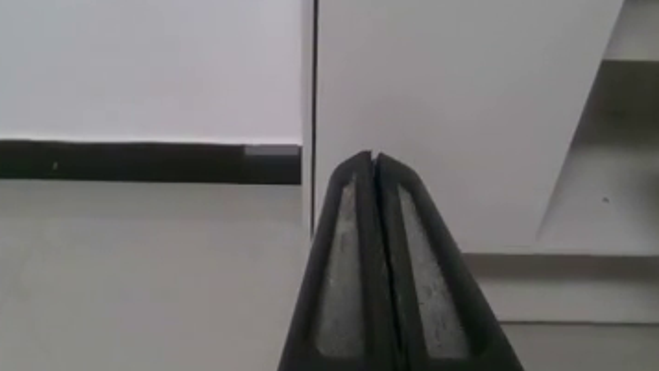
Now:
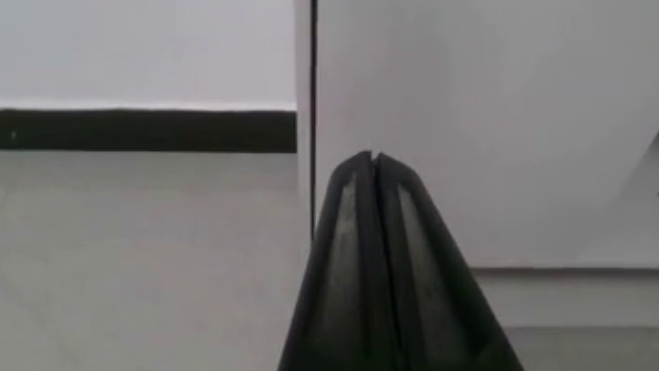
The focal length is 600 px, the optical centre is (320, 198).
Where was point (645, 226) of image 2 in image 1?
[589, 221]
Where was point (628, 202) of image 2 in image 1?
[575, 204]
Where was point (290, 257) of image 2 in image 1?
[292, 264]
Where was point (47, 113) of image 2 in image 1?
[87, 145]
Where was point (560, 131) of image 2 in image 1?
[503, 121]
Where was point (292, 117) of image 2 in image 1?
[295, 149]
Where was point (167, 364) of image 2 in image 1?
[184, 349]
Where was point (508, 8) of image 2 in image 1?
[453, 18]
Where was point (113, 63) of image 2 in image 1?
[147, 101]
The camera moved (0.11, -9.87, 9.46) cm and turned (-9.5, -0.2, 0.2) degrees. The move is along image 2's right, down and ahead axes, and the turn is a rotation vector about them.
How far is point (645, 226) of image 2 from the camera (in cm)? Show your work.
In image 1: (589, 221)
Lens distortion: small
With the camera's turn undone = (589, 221) rotated by (9.5, 0.2, -0.2) degrees = (593, 120)
Parallax in y = 120 - 226 = -106 px
Pixels from centre = 120 - 198 = -78 px
Depth = (focal length * move down - pixels from centre * move ahead) / parallax = (600 * (-9.87) - (-78) * 9.46) / (-106) = (-5922 - (-737.88)) / (-106) = -5184.12 / (-106) = 48.9 cm
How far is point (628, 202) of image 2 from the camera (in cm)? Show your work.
In image 1: (575, 204)
Lens distortion: small
With the camera's turn undone = (575, 204) rotated by (9.5, 0.2, -0.2) degrees = (580, 103)
Parallax in y = 103 - 202 = -99 px
Pixels from centre = 103 - 198 = -95 px
Depth = (focal length * move down - pixels from centre * move ahead) / parallax = (600 * (-9.87) - (-95) * 9.46) / (-99) = (-5922 - (-898.7)) / (-99) = -5023.3 / (-99) = 50.7 cm
